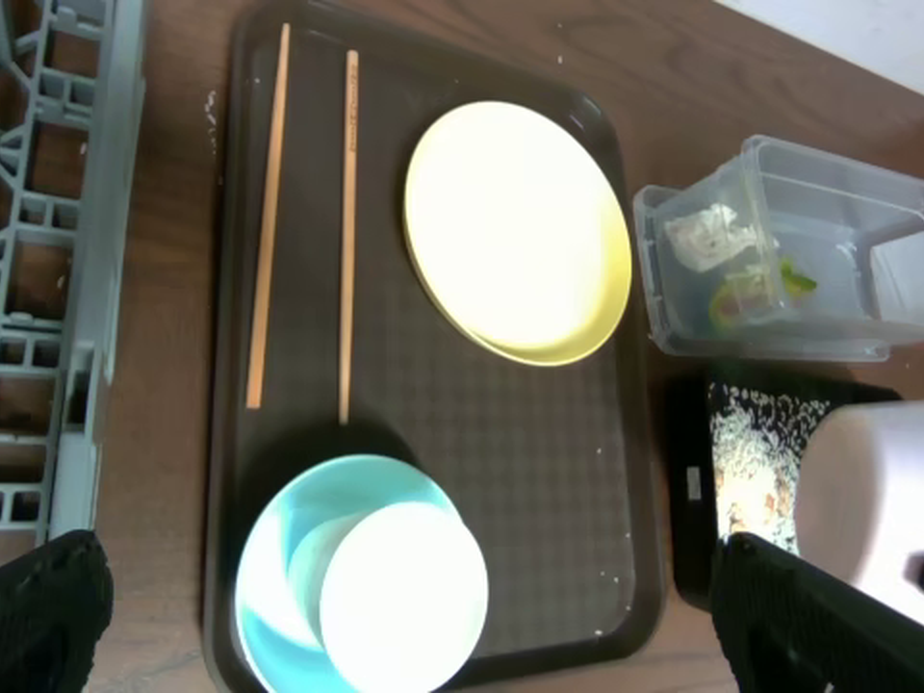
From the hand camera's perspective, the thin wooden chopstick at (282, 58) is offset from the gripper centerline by 2.5 in up.
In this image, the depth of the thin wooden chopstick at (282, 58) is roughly 14.9 in.
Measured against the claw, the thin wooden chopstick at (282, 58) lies left.
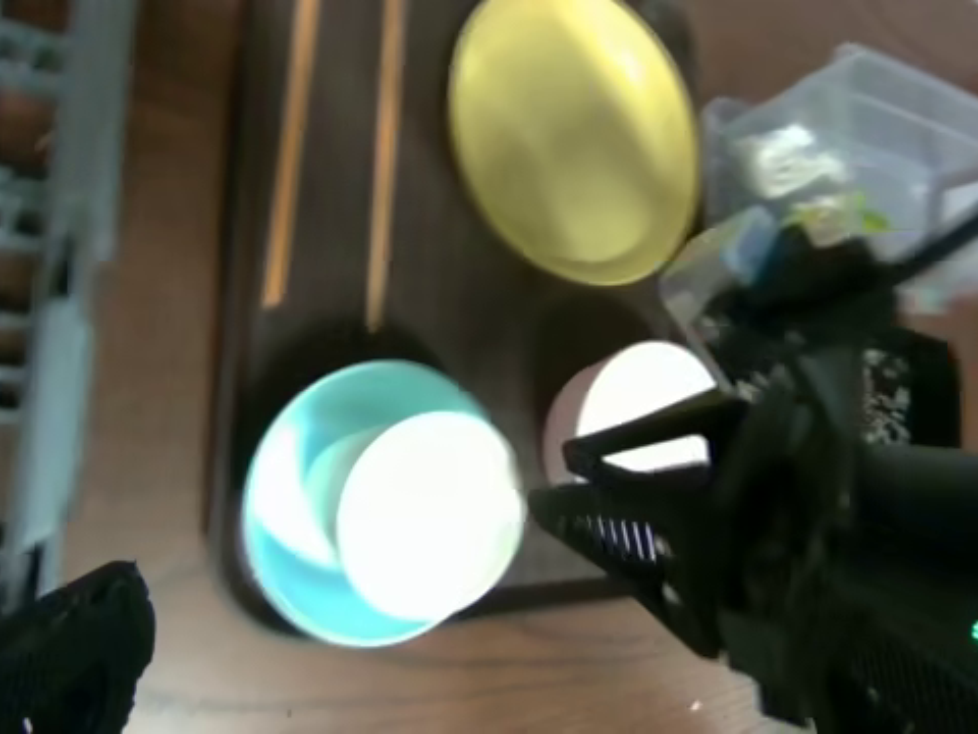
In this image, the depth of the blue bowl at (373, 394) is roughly 11.3 in.
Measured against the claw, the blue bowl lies left.
